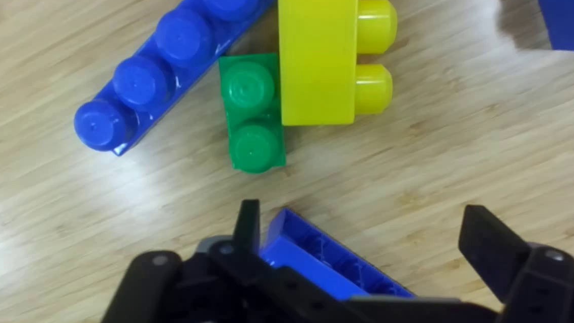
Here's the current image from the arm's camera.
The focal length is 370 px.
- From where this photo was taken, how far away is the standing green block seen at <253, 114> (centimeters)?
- 20.1 cm or so.
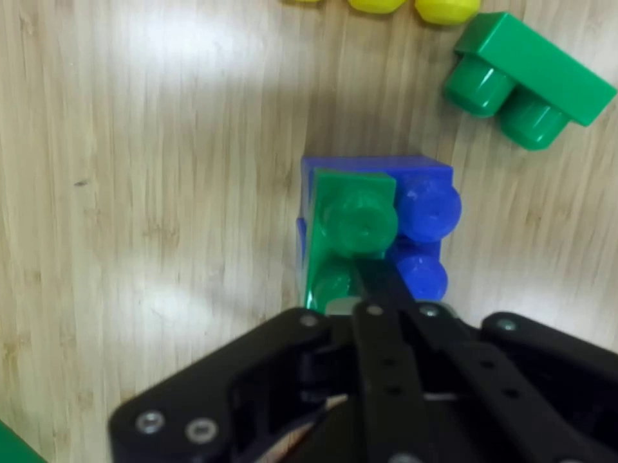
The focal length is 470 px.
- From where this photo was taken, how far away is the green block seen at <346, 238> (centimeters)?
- 16.6 cm or so.
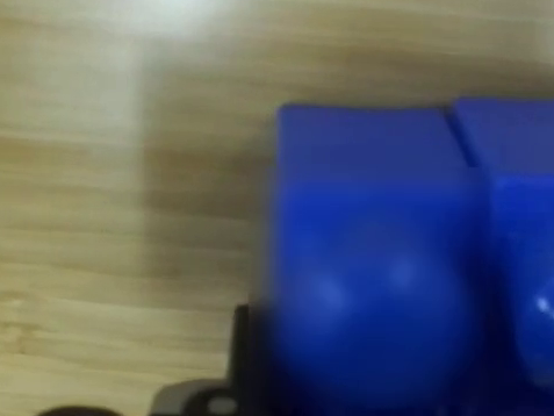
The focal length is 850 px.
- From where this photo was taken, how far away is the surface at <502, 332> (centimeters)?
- 13.6 cm or so.
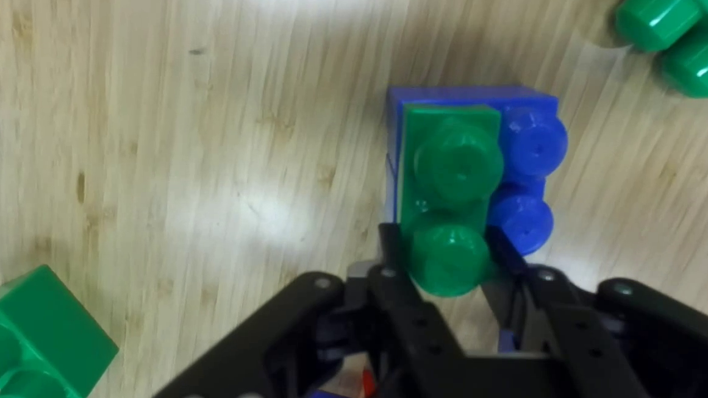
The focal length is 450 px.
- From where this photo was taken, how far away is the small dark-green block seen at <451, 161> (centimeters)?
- 13.8 cm or so.
